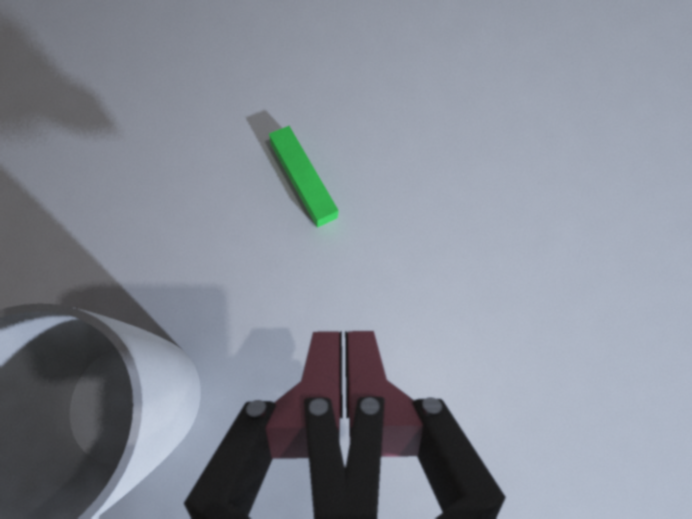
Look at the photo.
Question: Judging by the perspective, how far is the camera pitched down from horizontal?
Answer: approx. 73 deg

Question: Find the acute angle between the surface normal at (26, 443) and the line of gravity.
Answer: approx. 85 deg

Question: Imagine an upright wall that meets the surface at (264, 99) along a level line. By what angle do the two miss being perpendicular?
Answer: approx. 0 deg

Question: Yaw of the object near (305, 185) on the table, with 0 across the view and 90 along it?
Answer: approx. 61 deg

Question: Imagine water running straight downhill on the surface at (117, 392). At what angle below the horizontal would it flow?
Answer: approx. 0 deg

